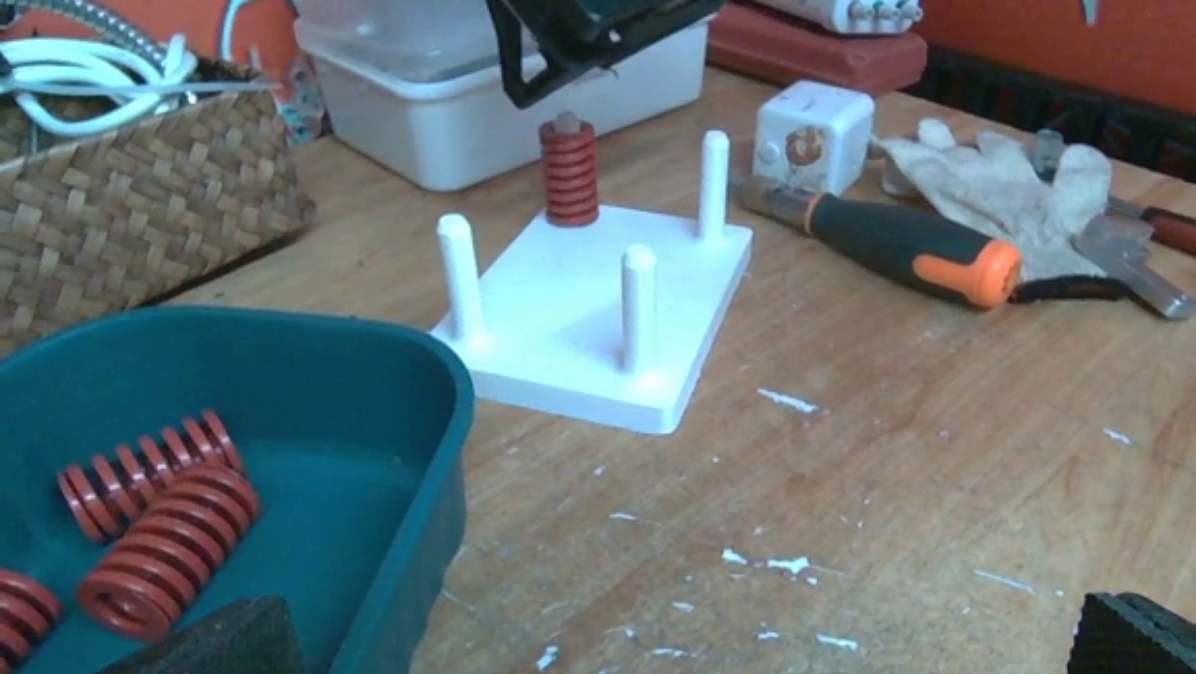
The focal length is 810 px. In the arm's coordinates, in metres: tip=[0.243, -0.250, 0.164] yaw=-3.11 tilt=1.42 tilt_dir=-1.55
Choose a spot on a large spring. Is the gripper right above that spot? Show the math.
Large spring: at (108, 496)
Going straight down, the gripper lands: below the image
Offset right in the image ≈ -0.195 m
Offset up in the image ≈ 0.136 m
Image right, in the arm's axes = (cos(yaw), sin(yaw)) = (cos(-3.11), sin(-3.11)) = (-1.000, -0.032)
Image up, in the arm's axes = (-sin(yaw), cos(yaw)) = (0.032, -1.000)
Move = offset right × image right + offset up × image up = -0.195 × (-1.000, -0.032) + 0.136 × (0.032, -1.000) = (0.199, -0.130) m
New position = tip + move = (0.243, -0.250) + (0.199, -0.130) = (0.442, -0.380) m
Length of the move = √(0.199² + (-0.130)²) = 0.238 m
Lined up (within 0.02 m)? 0.238 ≥ 0.02, so no
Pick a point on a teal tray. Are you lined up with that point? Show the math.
Teal tray: at (347, 413)
Going straight down, the gripper lands: below the image
Offset right in the image ≈ -0.125 m
Offset up in the image ≈ 0.176 m
Image right, in the arm's axes = (cos(yaw), sin(yaw)) = (cos(-3.11), sin(-3.11)) = (-1.000, -0.032)
Image up, in the arm's axes = (-sin(yaw), cos(yaw)) = (0.032, -1.000)
Move = offset right × image right + offset up × image up = -0.125 × (-1.000, -0.032) + 0.176 × (0.032, -1.000) = (0.131, -0.172) m
New position = tip + move = (0.243, -0.250) + (0.131, -0.172) = (0.374, -0.422) m
Length of the move = √(0.131² + (-0.172)²) = 0.216 m
Lined up (within 0.02 m)? 0.216 ≥ 0.02, so no
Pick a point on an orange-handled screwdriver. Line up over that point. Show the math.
Orange-handled screwdriver: at (919, 247)
Going straight down, the gripper lands: below the image
Offset right in the image ≈ 0.123 m
Offset up in the image ≈ 0.312 m
Image right, in the arm's axes = (cos(yaw), sin(yaw)) = (cos(-3.11), sin(-3.11)) = (-1.000, -0.032)
Image up, in the arm's axes = (-sin(yaw), cos(yaw)) = (0.032, -1.000)
Move = offset right × image right + offset up × image up = 0.123 × (-1.000, -0.032) + 0.312 × (0.032, -1.000) = (-0.113, -0.316) m
New position = tip + move = (0.243, -0.250) + (-0.113, -0.316) = (0.130, -0.566) m
Length of the move = √((-0.113)² + (-0.316)²) = 0.336 m
Lined up already (within 0.02 m)? 0.336 ≥ 0.02, so no
